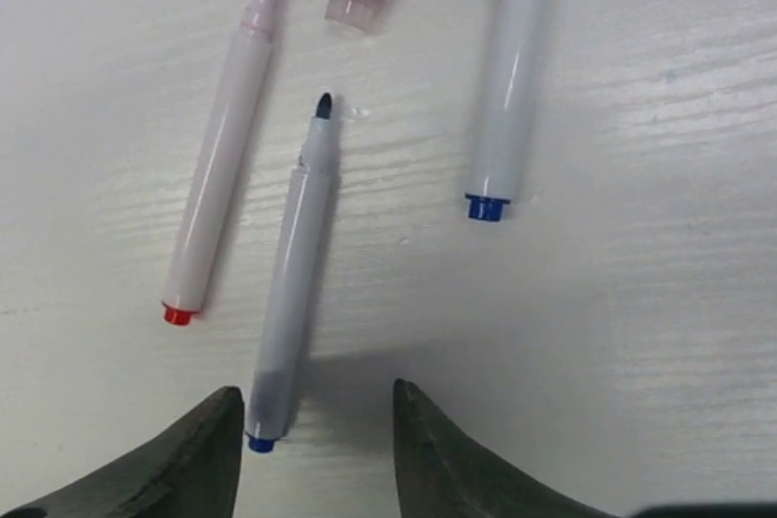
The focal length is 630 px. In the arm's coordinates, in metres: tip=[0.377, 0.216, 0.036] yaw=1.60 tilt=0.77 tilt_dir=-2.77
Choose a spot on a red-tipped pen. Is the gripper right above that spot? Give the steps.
Red-tipped pen: at (218, 150)
Going straight down, the gripper lands at: (327, 390)
Offset right in the picture ≈ -0.025 m
Offset up in the picture ≈ 0.059 m
Picture right, in the arm's axes = (cos(yaw), sin(yaw)) = (cos(1.60), sin(1.60)) = (-0.029, 1.000)
Picture up, in the arm's axes = (-sin(yaw), cos(yaw)) = (-1.000, -0.029)
Move = offset right * picture right + offset up * picture up = -0.025 * (-0.029, 1.000) + 0.059 * (-1.000, -0.029) = (-0.058, -0.027) m
New position = tip + move = (0.377, 0.216) + (-0.058, -0.027) = (0.319, 0.189) m
Distance to move = sqrt((-0.058)^2 + (-0.027)^2) = 0.064 m
Lined up (within 0.02 m)? 0.064 >= 0.02, so no
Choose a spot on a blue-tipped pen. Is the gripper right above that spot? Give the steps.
Blue-tipped pen: at (295, 277)
Going straight down, the gripper lands at: (327, 390)
Offset right in the picture ≈ -0.007 m
Offset up in the picture ≈ 0.028 m
Picture right, in the arm's axes = (cos(yaw), sin(yaw)) = (cos(1.60), sin(1.60)) = (-0.029, 1.000)
Picture up, in the arm's axes = (-sin(yaw), cos(yaw)) = (-1.000, -0.029)
Move = offset right * picture right + offset up * picture up = -0.007 * (-0.029, 1.000) + 0.028 * (-1.000, -0.029) = (-0.028, -0.008) m
New position = tip + move = (0.377, 0.216) + (-0.028, -0.008) = (0.349, 0.208) m
Distance to move = sqrt((-0.028)^2 + (-0.008)^2) = 0.029 m
Lined up (within 0.02 m)? 0.029 >= 0.02, so no
